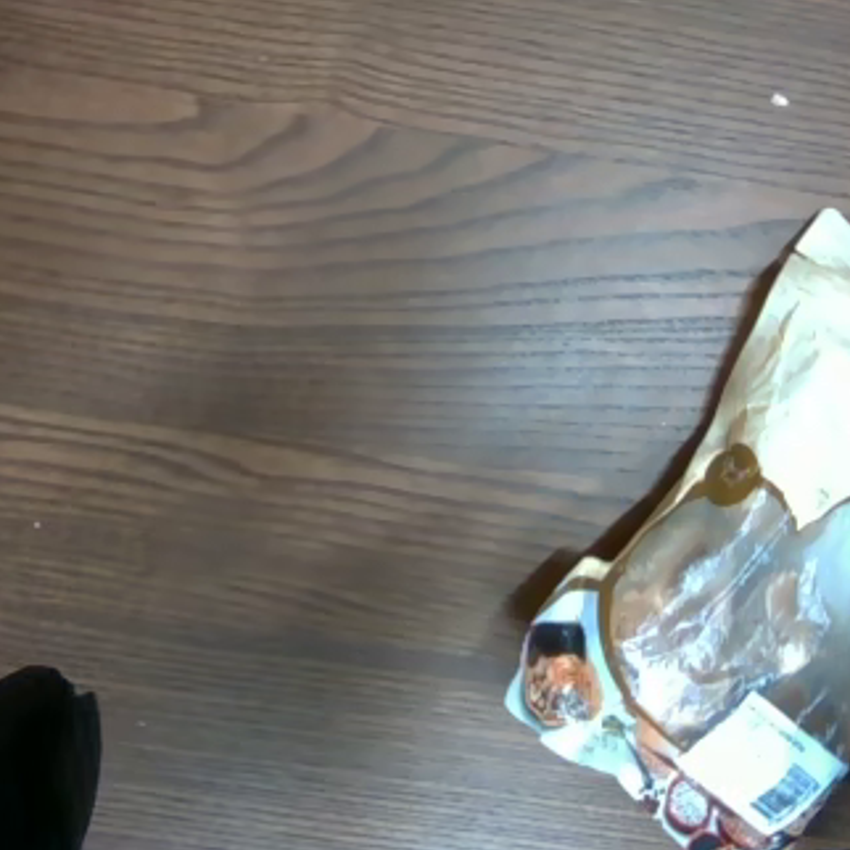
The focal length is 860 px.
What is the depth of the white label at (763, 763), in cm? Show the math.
True size ≈ 3.8 cm
Endpoints: (728, 806), (796, 724)
Size in the image = √((796 - 728)² + (806 - 724)²) = 107 px
Distance = focal length · true size / size in the image = 860 · 3.8 / 107 = 30.5 cm
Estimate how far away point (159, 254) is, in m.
0.318
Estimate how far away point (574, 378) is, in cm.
32.9
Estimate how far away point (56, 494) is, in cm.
31.8
